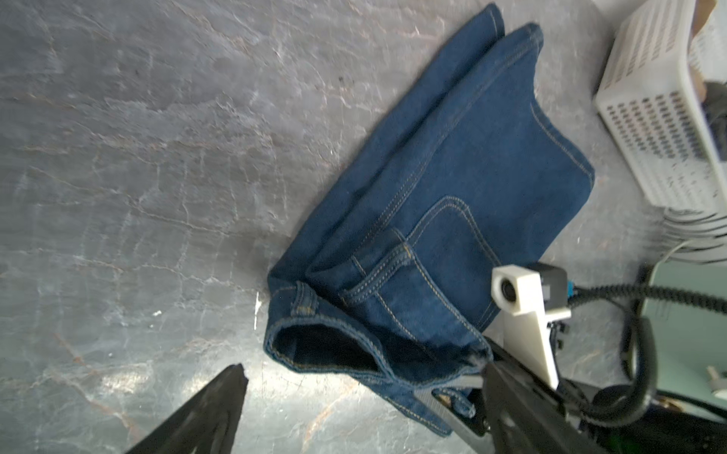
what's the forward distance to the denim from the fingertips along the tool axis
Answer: 0.202 m
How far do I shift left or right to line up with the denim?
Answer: 0.112 m right
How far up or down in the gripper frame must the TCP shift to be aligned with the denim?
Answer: 0.005 m up
